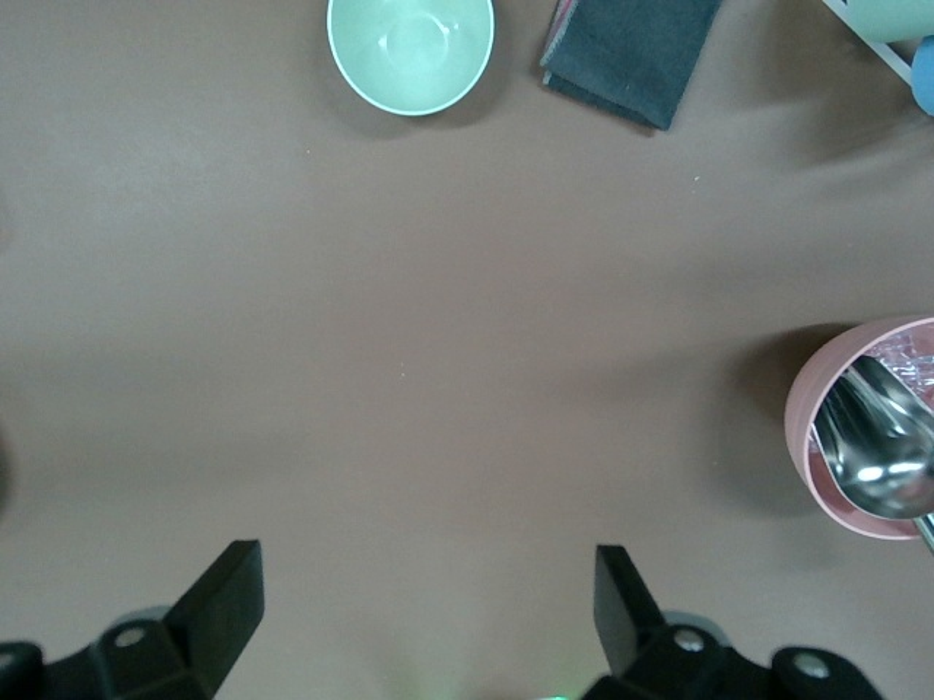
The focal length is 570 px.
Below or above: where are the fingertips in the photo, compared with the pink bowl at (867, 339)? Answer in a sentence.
The fingertips appear below the pink bowl at (867, 339) in the photo.
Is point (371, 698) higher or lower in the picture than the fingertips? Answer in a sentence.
In the picture, point (371, 698) appears lower than the fingertips.
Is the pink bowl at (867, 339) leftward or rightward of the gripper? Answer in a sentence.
To bring the tool in line with the pink bowl, nudge it right.
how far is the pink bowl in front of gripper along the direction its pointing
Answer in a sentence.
Projected onto the approach axis, the distance from the fingertips to the pink bowl comes to 28.6 cm.
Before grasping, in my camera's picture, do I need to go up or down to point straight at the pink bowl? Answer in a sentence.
The gripper, to aim squarely at the pink bowl, must move in the image up.
